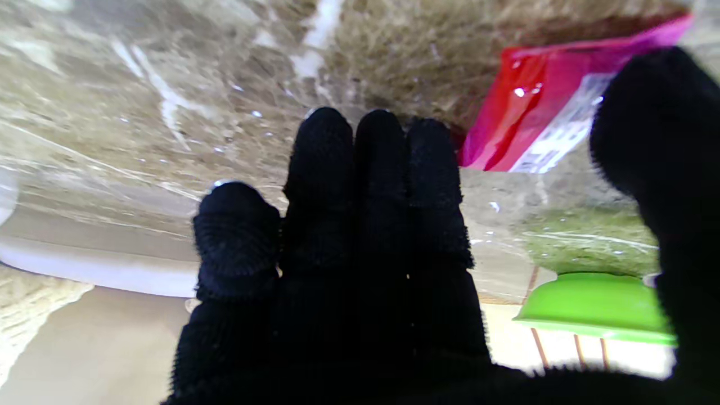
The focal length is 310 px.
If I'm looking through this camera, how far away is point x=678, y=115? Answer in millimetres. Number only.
62
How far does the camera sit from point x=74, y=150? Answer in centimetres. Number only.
18.1
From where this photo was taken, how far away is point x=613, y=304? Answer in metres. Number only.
0.231
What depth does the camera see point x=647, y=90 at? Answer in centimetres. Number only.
6.8
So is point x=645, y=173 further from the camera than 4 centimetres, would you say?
Yes.
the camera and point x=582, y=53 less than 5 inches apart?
Yes.
